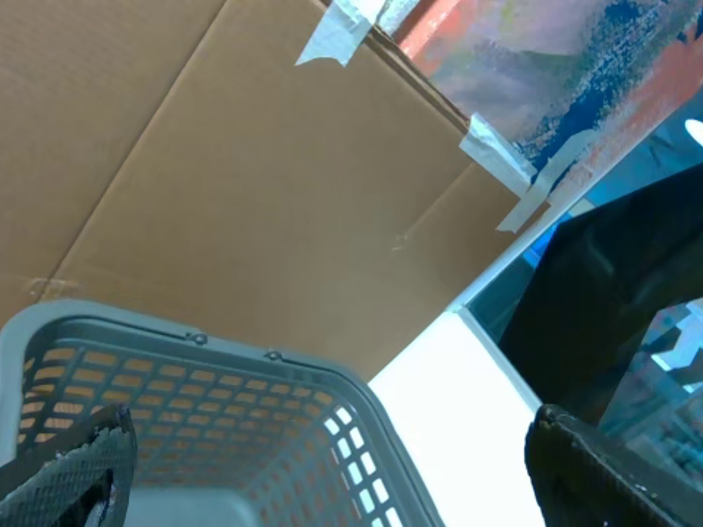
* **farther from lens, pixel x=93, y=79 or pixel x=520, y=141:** Pixel x=520, y=141
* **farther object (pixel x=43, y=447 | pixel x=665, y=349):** Pixel x=665, y=349
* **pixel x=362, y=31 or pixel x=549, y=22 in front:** Pixel x=362, y=31
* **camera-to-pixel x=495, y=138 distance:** 63 centimeters
